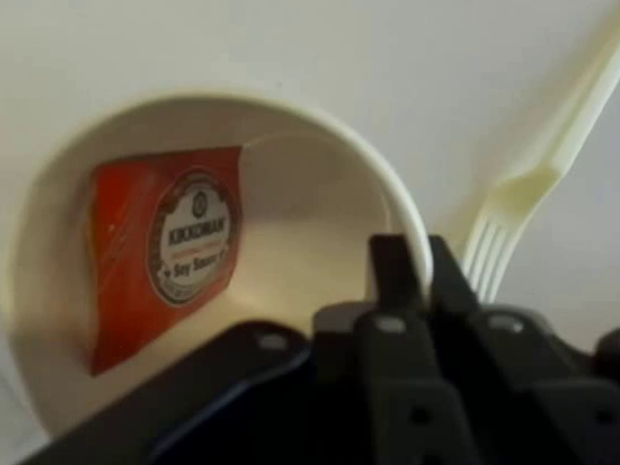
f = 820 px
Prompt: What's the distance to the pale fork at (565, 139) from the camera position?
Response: 0.329 m or so.

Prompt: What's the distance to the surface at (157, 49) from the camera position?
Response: 0.259 m or so.

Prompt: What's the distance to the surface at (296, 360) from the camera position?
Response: 0.118 m or so.

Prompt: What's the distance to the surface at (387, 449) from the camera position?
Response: 0.093 m or so.

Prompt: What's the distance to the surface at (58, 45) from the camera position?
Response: 0.246 m or so.

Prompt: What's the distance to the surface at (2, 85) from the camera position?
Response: 0.245 m or so.

